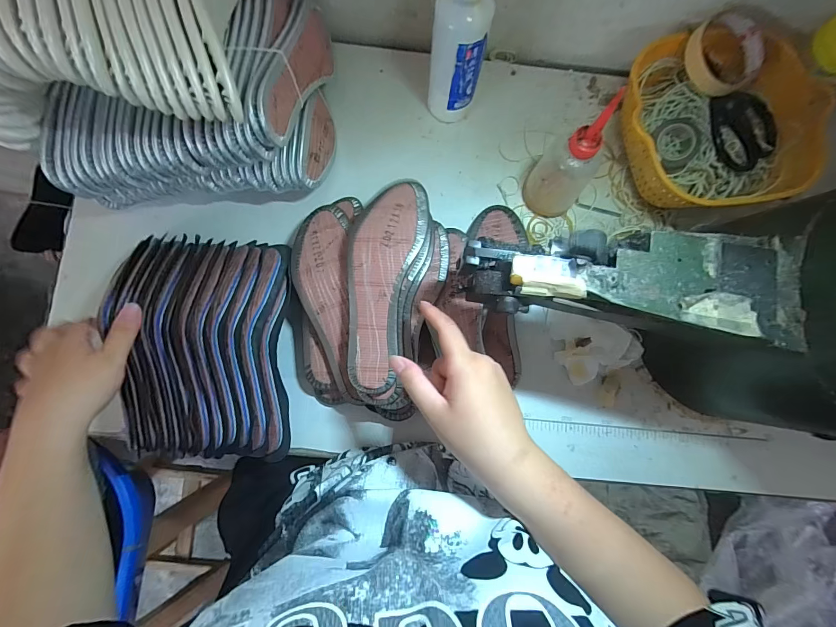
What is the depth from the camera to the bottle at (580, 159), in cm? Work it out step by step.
Opposite edges: (625, 90), (523, 201)
True size across the line of sight: about 16.5 cm
Size in the image = sqrt((625 - 523)^2 + (201 - 90)^2) = 151 px
Focal length: about 370 px
Depth = focal length * true size / size in the image = 370 * 16.5 / 151 = 40.4 cm
